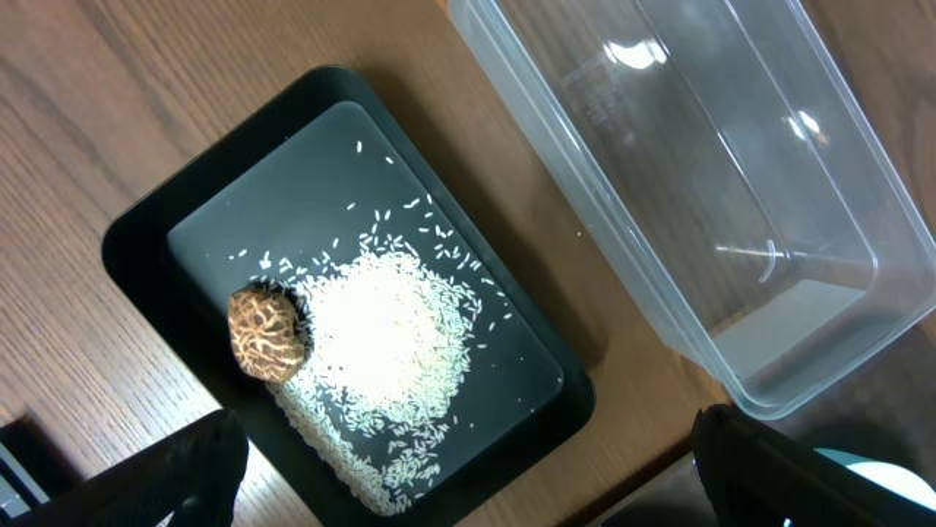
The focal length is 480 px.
- Is the fingertip distance to the black tray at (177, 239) shorter than 0.71 m? (yes/no)
- yes
